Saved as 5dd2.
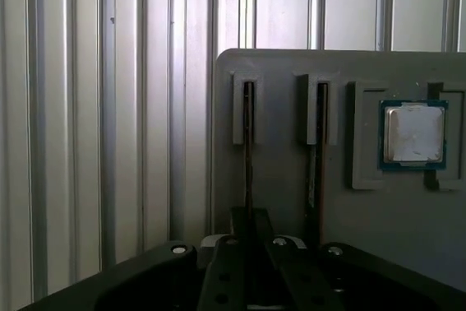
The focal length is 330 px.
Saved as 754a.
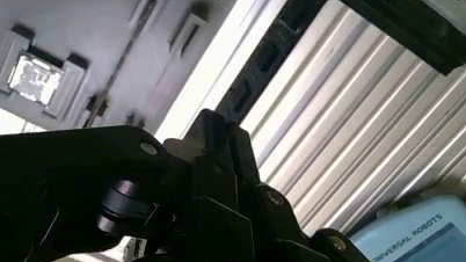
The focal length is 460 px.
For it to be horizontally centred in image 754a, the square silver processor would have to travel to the right.
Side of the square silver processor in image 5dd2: right.
